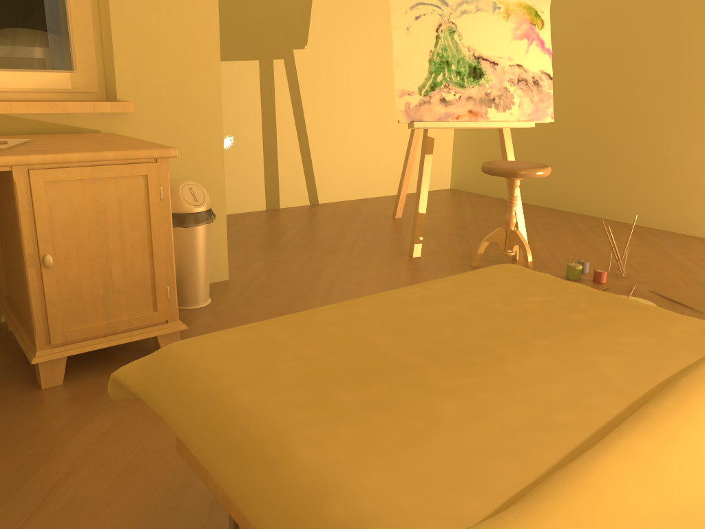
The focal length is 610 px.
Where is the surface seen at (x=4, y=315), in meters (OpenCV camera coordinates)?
(-1.25, 0.18, 2.18)

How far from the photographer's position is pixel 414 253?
11.3ft

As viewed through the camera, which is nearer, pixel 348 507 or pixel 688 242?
pixel 348 507

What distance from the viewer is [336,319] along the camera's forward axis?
1358mm

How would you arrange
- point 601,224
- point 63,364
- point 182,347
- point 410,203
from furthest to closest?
1. point 410,203
2. point 601,224
3. point 63,364
4. point 182,347

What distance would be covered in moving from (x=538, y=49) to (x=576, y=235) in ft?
4.03

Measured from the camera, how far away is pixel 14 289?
7.08 ft

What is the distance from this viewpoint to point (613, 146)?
4.45 m

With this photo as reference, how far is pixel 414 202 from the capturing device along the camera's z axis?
5.05 meters

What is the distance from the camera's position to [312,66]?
4.58 m

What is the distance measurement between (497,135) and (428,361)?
175 inches

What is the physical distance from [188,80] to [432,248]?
1708mm

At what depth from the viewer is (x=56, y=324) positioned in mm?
1859

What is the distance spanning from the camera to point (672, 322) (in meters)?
1.38

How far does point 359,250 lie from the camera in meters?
3.56

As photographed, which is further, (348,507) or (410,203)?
(410,203)

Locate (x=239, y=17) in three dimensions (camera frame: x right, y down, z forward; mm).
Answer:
(-769, -1675, 4144)

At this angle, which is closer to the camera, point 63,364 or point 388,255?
point 63,364

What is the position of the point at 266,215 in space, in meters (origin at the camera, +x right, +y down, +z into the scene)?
(-0.63, -0.35, 4.42)

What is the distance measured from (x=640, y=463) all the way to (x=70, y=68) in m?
2.50

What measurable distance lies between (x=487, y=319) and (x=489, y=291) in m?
0.20

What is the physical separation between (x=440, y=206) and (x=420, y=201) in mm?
1513

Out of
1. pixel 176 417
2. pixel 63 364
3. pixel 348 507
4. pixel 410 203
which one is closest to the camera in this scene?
pixel 348 507
